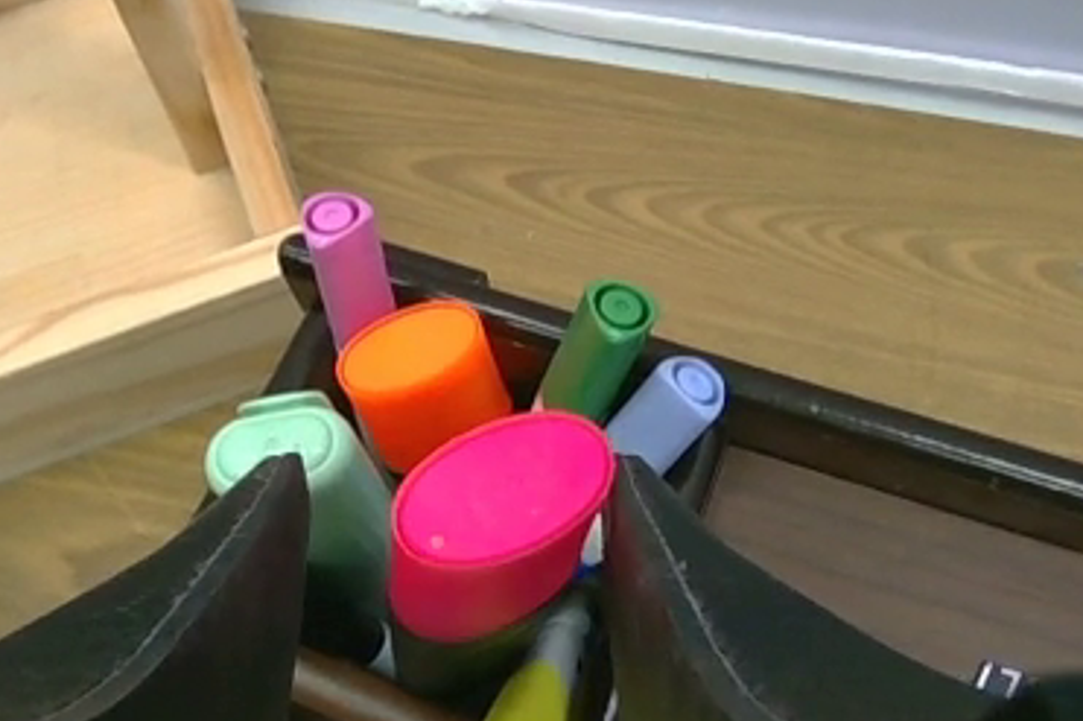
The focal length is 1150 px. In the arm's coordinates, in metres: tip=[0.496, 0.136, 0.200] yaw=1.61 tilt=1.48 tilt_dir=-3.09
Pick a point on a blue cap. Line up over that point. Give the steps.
Blue cap: at (675, 407)
Spot straight below the gripper: (455, 497)
Error right in the image ≈ 0.032 m
Error up in the image ≈ 0.028 m
Image right, in the arm's axes = (cos(yaw), sin(yaw)) = (cos(1.61), sin(1.61)) = (-0.039, 0.999)
Image up, in the arm's axes = (-sin(yaw), cos(yaw)) = (-0.999, -0.039)
Move = error right × image right + error up × image up = 0.032 × (-0.039, 0.999) + 0.028 × (-0.999, -0.039) = (-0.029, 0.031) m
Goal = tip + move = (0.496, 0.136) + (-0.029, 0.031) = (0.467, 0.167) m
Length of the move = √((-0.029)² + 0.031²) = 0.042 m
Lined up to begin with (within 0.02 m)? 0.042 ≥ 0.02, so no
